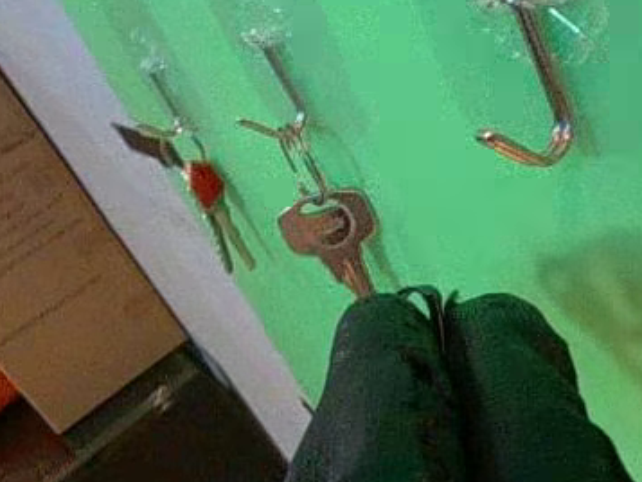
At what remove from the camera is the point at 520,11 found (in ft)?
0.347

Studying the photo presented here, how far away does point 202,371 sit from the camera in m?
0.738

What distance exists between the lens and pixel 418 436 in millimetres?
67

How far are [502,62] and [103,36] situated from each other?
0.247 m

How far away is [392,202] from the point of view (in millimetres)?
182

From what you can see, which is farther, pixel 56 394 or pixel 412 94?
pixel 56 394

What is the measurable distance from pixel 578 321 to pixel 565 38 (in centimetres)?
6.1

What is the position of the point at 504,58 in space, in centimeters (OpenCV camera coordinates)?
(2.9, -2.9, 11.5)

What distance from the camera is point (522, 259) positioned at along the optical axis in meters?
0.144

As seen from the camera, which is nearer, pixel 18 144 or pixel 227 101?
pixel 227 101

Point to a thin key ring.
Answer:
[425, 297]

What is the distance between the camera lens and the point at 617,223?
0.378 ft

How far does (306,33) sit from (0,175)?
60.2cm

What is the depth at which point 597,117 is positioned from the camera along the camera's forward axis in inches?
4.14

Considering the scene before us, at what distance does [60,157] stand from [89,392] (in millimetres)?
237

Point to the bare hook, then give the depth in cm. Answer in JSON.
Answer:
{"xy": [547, 78], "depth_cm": 10.8}

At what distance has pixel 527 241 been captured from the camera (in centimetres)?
13.9

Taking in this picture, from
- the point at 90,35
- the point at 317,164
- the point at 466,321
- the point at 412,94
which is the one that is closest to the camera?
the point at 466,321

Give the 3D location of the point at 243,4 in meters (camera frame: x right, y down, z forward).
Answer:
(-0.019, -0.059, 0.185)
